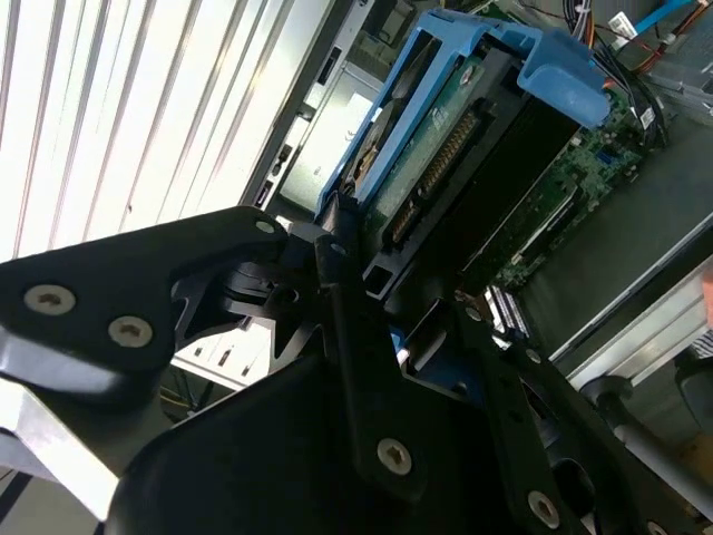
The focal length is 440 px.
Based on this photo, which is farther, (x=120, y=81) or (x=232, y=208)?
(x=120, y=81)

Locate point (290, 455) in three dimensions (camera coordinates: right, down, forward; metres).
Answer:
(-0.009, 0.028, 0.064)

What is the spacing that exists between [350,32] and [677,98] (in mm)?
295

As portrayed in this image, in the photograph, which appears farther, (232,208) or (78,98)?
(78,98)

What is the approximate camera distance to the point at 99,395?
0.208 feet

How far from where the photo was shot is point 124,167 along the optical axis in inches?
20.89

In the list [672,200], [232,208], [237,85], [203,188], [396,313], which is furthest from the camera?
[203,188]

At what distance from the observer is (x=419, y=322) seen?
0.429ft

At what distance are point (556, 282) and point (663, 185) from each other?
0.147 meters

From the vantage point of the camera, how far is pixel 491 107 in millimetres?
111

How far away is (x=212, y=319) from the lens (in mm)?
103

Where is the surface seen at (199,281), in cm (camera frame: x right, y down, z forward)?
(-3.3, 0.3, 9.3)

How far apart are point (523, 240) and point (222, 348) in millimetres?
466

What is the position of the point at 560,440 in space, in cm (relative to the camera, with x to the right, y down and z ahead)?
(4.7, 4.0, 9.9)

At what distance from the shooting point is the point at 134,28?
1.474 feet

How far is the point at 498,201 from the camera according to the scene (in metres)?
0.122

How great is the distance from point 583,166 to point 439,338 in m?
0.453

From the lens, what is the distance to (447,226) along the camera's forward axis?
12.7 centimetres

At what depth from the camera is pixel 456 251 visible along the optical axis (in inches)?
5.14

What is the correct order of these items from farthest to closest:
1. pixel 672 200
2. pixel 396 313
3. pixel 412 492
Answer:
pixel 672 200, pixel 396 313, pixel 412 492

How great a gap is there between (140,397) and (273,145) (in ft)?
0.958

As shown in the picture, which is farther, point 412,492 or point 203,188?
point 203,188

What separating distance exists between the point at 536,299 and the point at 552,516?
50.5 cm
